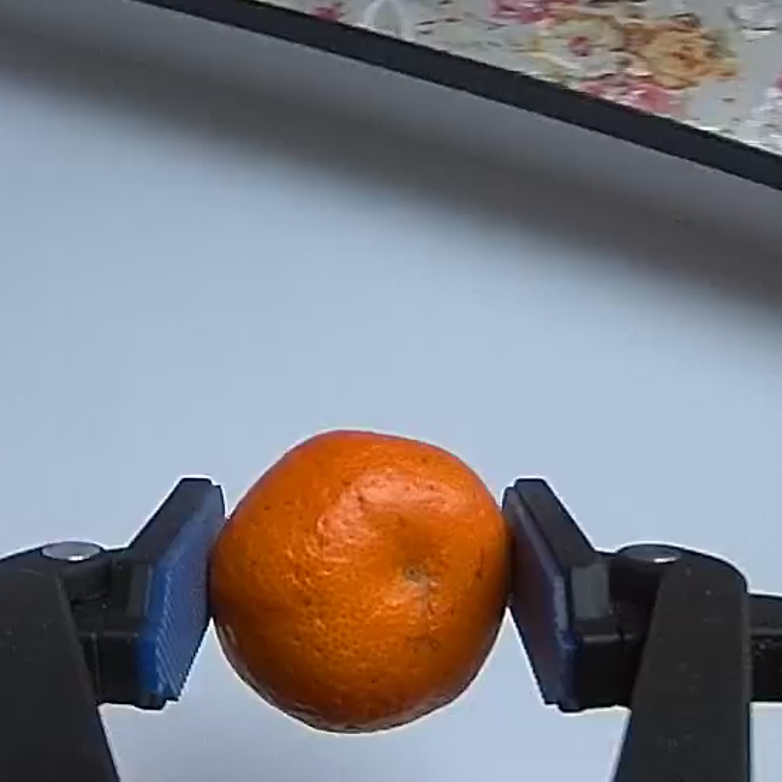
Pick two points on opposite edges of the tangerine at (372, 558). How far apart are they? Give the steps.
Real size ≈ 3.6 cm
Opposite edges: (294, 714), (429, 445)
Size in pixels = √((429 − 294)² + (714 − 445)²) = 301 px
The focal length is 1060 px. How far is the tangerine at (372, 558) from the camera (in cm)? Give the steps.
Distance from the camera = focal length × real size ÷ size in pixels = 1060 × 3.6 ÷ 301 = 12.7 cm
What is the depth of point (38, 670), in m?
0.077
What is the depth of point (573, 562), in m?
0.109
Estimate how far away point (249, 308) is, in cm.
25.3
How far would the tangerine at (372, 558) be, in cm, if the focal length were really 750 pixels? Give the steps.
Distance from the camera = focal length × real size ÷ size in pixels = 750 × 3.6 ÷ 301 = 9.0 cm
